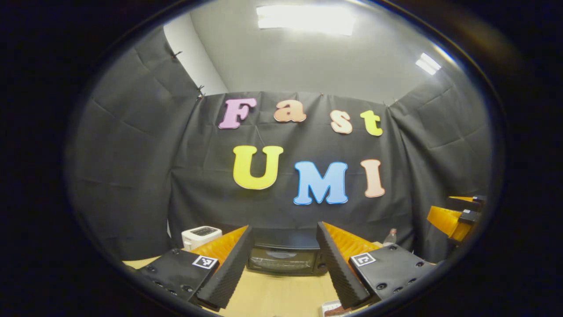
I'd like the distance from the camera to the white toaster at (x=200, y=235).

50.2cm

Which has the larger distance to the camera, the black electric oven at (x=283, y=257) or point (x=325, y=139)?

point (x=325, y=139)

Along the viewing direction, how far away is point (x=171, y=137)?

83.3cm

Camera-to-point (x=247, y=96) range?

122.1cm

